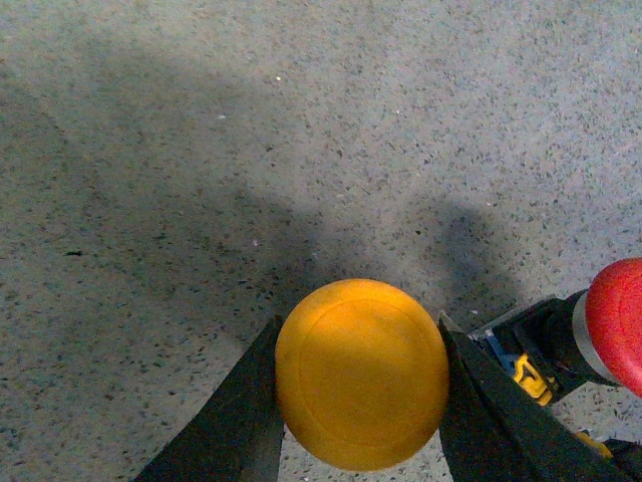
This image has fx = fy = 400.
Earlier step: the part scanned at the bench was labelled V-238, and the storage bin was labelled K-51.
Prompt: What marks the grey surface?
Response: It is covered in small dark speckles.

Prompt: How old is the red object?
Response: I can't tell its age from the photo.

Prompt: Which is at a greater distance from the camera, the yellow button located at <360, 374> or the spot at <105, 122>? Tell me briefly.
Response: the spot at <105, 122>

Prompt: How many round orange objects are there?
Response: There is one round orange object.

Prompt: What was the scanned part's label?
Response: V-238

